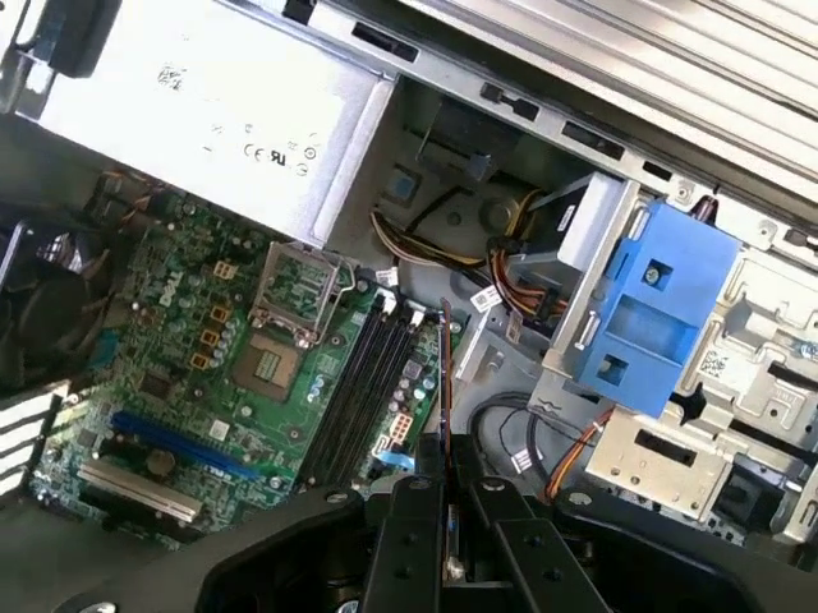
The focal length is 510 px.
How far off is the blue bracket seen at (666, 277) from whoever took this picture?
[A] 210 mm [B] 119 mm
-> A
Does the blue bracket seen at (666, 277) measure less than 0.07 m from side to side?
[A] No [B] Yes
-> B
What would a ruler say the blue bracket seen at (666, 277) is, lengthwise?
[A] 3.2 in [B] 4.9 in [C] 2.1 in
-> A
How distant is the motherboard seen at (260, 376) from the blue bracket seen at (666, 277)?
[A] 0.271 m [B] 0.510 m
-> A
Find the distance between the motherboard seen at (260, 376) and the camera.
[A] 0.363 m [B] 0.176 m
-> A
